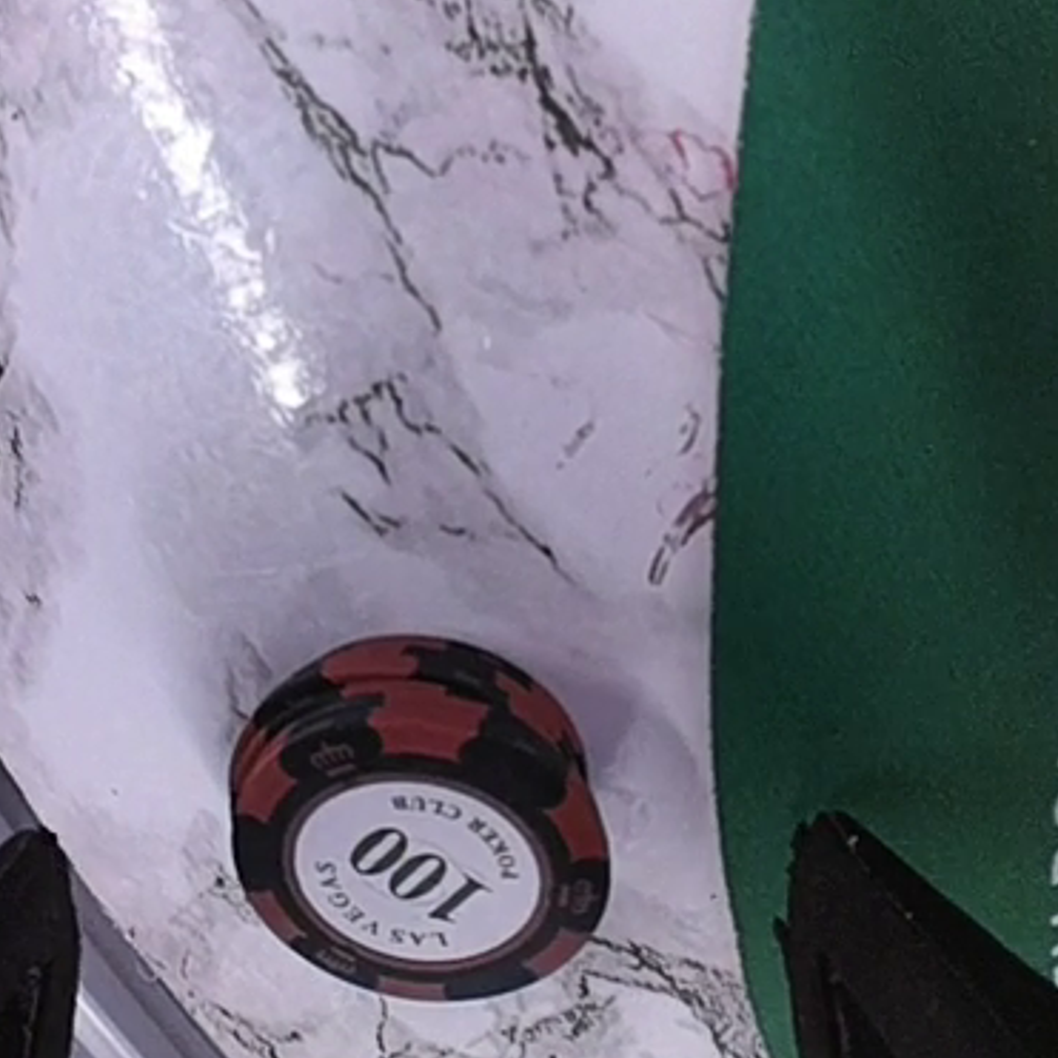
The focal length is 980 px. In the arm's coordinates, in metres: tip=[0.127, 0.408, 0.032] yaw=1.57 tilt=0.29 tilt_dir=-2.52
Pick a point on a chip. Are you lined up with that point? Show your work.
Chip: pixel (420, 839)
Going straight down, the gripper lands at: (435, 889)
Error right in the image ≈ -0.001 m
Error up in the image ≈ 0.007 m
Image right, in the arm's axes = (cos(yaw), sin(yaw)) = (cos(1.57), sin(1.57)) = (0.001, 1.000)
Image up, in the arm's axes = (-sin(yaw), cos(yaw)) = (-1.000, 0.001)
Move = error right * image right + error up * image up = -0.001 * (0.001, 1.000) + 0.007 * (-1.000, 0.001) = (-0.007, -0.001) m
Target = tip + move = (0.127, 0.408) + (-0.007, -0.001) = (0.120, 0.407) m
Distance to move = sqrt((-0.007)^2 + (-0.001)^2) = 0.007 m
Lined up (within 0.02 m)? 0.007 < 0.02, so yes
